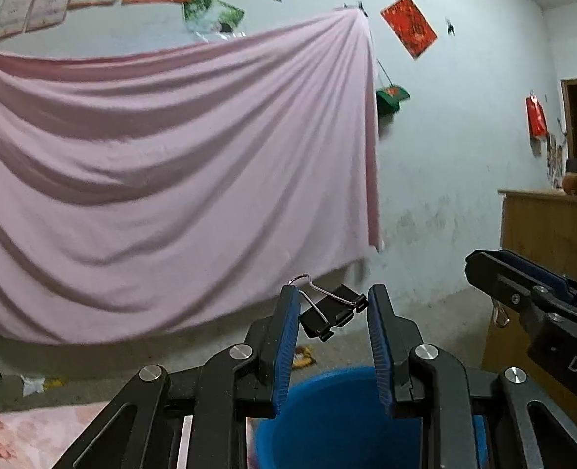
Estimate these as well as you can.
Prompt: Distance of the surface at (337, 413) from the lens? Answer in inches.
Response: Approximately 15.2 in.

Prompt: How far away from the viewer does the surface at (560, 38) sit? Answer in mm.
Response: The camera is 1902 mm from the surface at (560, 38).

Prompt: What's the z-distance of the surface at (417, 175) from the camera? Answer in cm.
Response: Roughly 137.7 cm.

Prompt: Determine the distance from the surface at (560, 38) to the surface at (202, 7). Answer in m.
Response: 4.011 m or so.

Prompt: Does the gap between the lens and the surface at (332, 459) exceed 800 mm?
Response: No

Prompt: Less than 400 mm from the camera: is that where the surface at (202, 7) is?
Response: No

